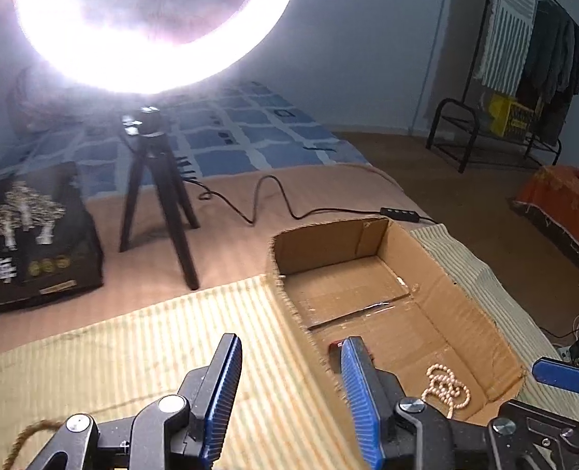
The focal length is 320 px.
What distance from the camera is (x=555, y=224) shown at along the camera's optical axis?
1186mm

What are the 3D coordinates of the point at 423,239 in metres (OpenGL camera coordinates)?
(0.210, -0.005, -0.469)

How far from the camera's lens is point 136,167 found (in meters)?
0.319

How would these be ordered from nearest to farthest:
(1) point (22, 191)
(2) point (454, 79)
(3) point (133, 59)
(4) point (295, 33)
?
(3) point (133, 59)
(1) point (22, 191)
(4) point (295, 33)
(2) point (454, 79)

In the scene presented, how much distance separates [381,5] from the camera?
4.660ft

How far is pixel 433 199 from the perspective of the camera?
1326 millimetres

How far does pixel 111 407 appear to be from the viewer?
21.9 cm

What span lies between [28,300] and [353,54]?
6.036 feet

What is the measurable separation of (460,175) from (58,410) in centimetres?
192.1

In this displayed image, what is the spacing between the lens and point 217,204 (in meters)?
0.492

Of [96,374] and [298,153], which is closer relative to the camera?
[96,374]

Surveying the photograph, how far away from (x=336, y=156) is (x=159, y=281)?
1.658 feet

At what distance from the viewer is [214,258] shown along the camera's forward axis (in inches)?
15.62

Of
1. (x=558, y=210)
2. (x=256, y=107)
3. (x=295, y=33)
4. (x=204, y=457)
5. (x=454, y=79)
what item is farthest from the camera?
(x=454, y=79)

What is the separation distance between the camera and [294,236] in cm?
34.6

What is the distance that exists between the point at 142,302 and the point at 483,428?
341 mm

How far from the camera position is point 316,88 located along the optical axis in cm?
165.4

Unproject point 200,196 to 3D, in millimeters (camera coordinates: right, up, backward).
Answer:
(-144, 63, -504)

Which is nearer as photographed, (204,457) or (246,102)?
(204,457)

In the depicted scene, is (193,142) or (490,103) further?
(490,103)

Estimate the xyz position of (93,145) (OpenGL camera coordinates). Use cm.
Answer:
(-49.7, 23.9, -68.3)

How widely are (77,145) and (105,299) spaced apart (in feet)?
1.973

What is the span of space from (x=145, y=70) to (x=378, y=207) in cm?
42.4
